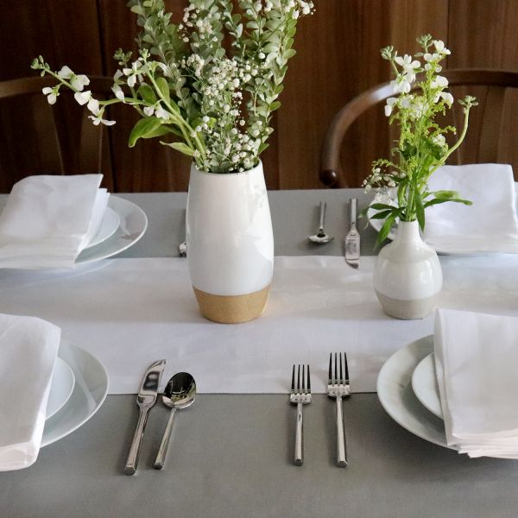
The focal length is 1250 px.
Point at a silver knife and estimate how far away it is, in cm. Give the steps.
Pixel: (144, 409)
Opposite edges: (128, 474), (159, 360)
Size in pixels = √((159 − 128)² + (474 − 360)²) = 118 px
True size ≈ 15.5 cm
Depth = focal length × true size ÷ size in pixels = 1250 × 15.5 ÷ 118 = 164.2 cm
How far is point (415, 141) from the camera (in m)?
1.658
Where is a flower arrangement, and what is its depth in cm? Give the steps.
Pixel: (415, 136)
Opposite edges: (379, 243), (429, 34)
Size in pixels = √((429 − 379)² + (243 − 34)²) = 215 px
True size ≈ 28.6 cm
Depth = focal length × true size ÷ size in pixels = 1250 × 28.6 ÷ 215 = 166.3 cm
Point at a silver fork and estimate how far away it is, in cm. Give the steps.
Pixel: (338, 394)
Opposite edges: (335, 352), (342, 467)
Size in pixels = √((342 − 335)² + (467 − 352)²) = 115 px
True size ≈ 15.0 cm
Depth = focal length × true size ÷ size in pixels = 1250 × 15.0 ÷ 115 = 163.0 cm
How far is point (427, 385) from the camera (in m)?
1.576
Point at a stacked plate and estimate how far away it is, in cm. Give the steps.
Pixel: (413, 391)
Opposite edges: (403, 347), (426, 439)
Size in pixels = √((426 − 403)² + (439 − 347)²) = 95 px
True size ≈ 12.0 cm
Depth = focal length × true size ÷ size in pixels = 1250 × 12.0 ÷ 95 = 157.9 cm
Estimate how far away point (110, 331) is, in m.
1.811
